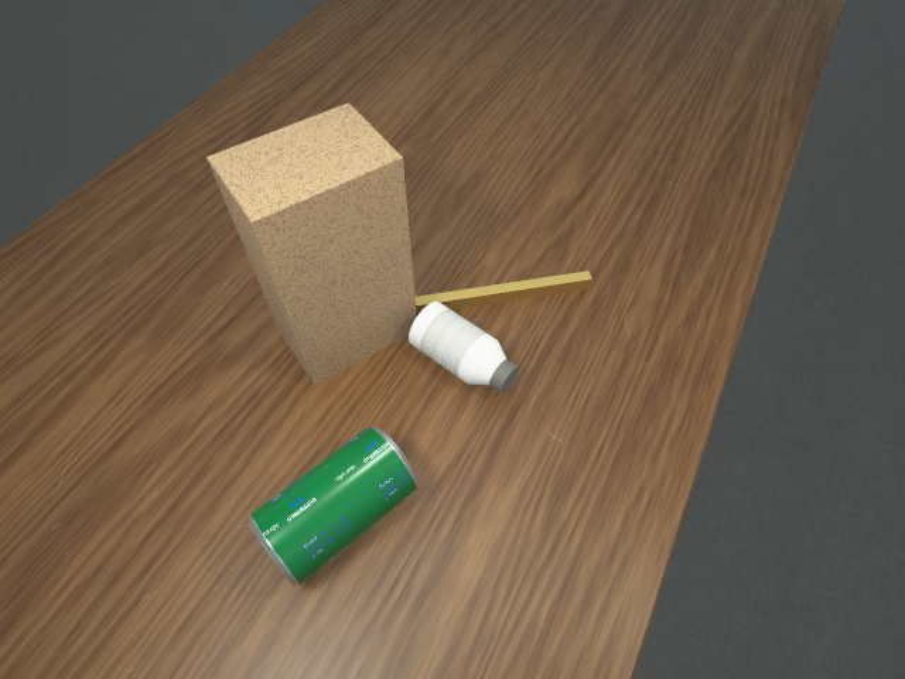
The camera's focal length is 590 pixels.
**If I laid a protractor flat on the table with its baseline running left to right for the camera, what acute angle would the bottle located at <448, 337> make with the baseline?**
39°

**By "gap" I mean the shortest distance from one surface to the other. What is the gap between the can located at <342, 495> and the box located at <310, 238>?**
87 millimetres

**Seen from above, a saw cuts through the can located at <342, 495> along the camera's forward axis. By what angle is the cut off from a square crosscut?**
41°

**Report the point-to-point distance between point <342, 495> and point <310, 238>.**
194 millimetres

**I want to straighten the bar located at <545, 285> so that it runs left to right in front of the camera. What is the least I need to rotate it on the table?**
11°

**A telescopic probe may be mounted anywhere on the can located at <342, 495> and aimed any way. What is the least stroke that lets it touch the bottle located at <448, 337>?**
94 millimetres

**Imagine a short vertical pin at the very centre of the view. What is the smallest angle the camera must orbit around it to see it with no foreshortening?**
55°

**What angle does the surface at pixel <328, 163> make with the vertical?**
90°

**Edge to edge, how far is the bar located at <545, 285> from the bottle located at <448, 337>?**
15 millimetres

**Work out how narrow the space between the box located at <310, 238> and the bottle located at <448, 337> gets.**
13 millimetres

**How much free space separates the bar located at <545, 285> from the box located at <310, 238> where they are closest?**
6 millimetres

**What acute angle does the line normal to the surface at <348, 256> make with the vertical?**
90°

